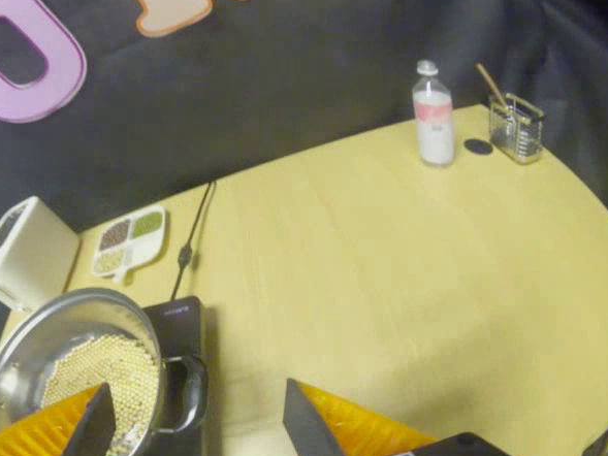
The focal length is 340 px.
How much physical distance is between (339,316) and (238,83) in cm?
43.8

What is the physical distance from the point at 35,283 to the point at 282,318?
0.410 m

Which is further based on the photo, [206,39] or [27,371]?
[206,39]

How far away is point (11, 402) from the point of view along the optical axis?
23.5 centimetres

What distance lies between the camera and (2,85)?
34.6 cm

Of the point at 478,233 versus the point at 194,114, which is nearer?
the point at 478,233

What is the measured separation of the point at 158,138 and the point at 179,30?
23.4 centimetres

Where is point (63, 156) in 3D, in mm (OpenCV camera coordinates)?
(-446, -173, 501)

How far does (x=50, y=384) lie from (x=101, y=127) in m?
0.495

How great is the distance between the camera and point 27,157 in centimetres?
47.0

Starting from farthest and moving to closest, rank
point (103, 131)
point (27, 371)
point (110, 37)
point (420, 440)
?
point (103, 131) > point (110, 37) > point (27, 371) > point (420, 440)

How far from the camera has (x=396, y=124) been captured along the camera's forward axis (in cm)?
59.4

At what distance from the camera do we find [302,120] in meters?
0.585

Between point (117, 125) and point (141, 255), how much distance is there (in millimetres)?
278

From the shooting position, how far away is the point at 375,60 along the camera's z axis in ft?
1.687

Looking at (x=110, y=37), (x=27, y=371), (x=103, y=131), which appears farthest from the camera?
(x=103, y=131)

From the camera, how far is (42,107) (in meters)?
0.413

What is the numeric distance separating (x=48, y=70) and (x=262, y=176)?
43.0 cm

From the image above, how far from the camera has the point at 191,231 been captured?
0.457 m

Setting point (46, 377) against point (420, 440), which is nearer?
point (420, 440)

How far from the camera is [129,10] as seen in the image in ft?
1.164

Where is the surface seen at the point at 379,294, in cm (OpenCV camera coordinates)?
(8.1, 7.4, 33.3)

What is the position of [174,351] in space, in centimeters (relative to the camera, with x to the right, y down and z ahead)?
(-12.0, 13.7, 28.3)
